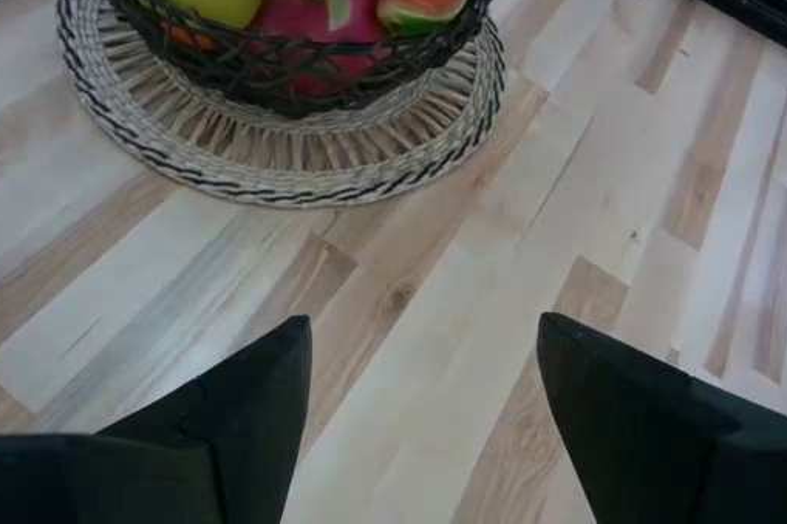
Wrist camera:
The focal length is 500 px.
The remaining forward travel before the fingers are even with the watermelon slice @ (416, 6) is 21.4 centimetres.
